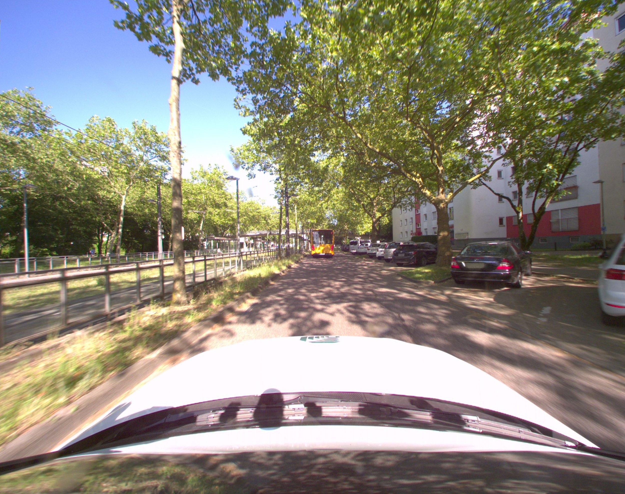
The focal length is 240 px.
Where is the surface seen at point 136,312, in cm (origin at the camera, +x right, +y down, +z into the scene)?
(-324, 119, 456)

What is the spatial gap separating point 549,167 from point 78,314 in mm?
18803

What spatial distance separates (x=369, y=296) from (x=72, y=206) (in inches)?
1854

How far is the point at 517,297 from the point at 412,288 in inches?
106

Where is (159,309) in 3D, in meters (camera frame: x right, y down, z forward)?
(-3.11, 1.26, 5.02)

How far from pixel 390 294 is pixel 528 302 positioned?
3.15 meters

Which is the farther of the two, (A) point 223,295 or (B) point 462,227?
(B) point 462,227

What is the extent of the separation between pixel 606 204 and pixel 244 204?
42.6 metres

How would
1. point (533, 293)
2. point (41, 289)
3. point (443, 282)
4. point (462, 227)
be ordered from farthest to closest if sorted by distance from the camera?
1. point (462, 227)
2. point (41, 289)
3. point (443, 282)
4. point (533, 293)

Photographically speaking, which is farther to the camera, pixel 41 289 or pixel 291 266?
pixel 291 266

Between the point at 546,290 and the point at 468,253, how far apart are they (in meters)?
2.06

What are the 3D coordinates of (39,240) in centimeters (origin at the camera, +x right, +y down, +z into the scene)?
(-3630, -88, 3295)

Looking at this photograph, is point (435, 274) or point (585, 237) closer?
point (435, 274)

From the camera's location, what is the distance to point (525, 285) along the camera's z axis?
738cm

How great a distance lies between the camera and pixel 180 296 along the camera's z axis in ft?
17.6

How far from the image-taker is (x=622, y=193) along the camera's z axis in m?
17.8

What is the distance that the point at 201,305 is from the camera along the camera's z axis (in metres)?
5.50

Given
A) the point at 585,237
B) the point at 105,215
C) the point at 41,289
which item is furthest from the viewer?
the point at 105,215

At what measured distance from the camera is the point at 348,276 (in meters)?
11.4

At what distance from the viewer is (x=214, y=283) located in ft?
26.5

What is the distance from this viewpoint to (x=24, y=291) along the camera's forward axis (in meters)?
9.15

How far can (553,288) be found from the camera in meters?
6.71

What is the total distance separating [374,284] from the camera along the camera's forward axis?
359 inches
